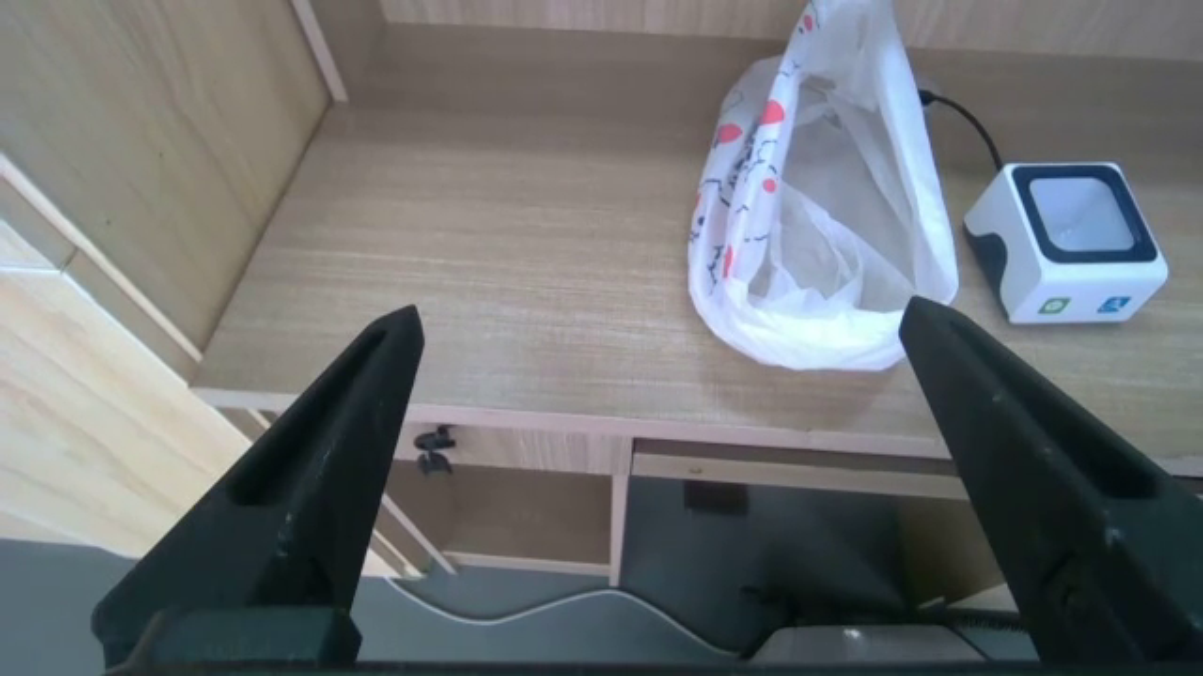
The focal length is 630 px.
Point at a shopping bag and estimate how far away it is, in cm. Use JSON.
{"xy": [809, 207], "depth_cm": 52.1}
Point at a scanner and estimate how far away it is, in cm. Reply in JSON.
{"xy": [1068, 237], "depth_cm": 44.6}
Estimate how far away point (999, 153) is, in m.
0.587
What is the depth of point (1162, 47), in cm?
66.2
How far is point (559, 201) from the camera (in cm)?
54.1
